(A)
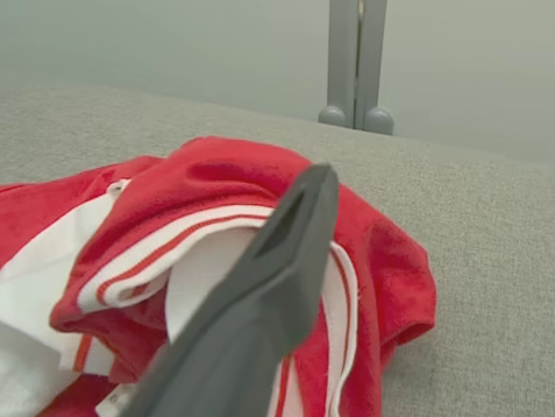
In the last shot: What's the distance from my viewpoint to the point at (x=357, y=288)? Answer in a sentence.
The distance between the lens and the point at (x=357, y=288) is 208 mm.
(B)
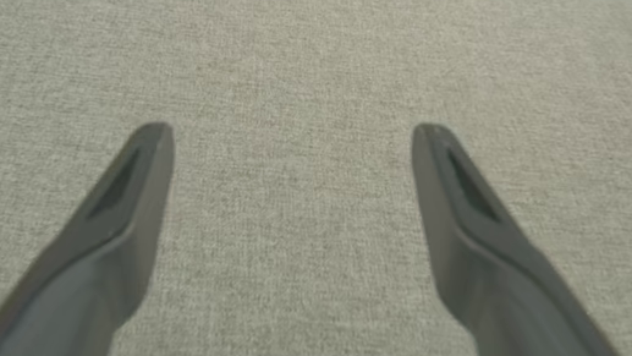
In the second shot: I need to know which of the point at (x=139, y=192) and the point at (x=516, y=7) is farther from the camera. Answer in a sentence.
Comparing the point at (x=516, y=7) and the point at (x=139, y=192), the more distant object is the point at (x=516, y=7).
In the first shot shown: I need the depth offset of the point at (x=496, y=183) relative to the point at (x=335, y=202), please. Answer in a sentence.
The point at (x=496, y=183) sits deeper in the scene than the point at (x=335, y=202), by 294 mm.
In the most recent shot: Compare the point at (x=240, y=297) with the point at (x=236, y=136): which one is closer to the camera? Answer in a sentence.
Looking at the point at (x=240, y=297) and the point at (x=236, y=136), what sits nearer the lens is the point at (x=240, y=297).
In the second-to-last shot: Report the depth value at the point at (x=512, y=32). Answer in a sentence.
The camera sees the point at (x=512, y=32) at a depth of 669 mm.
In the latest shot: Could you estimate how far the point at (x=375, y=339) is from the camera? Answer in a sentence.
Looking through the camera, the point at (x=375, y=339) is about 174 mm away.
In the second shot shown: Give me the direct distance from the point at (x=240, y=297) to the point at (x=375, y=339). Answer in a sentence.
As the crow flies, the point at (x=240, y=297) to the point at (x=375, y=339) is 40 mm.
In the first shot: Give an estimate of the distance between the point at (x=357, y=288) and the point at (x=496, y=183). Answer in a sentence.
Taking depth into account, the point at (x=357, y=288) and the point at (x=496, y=183) are 237 mm apart.
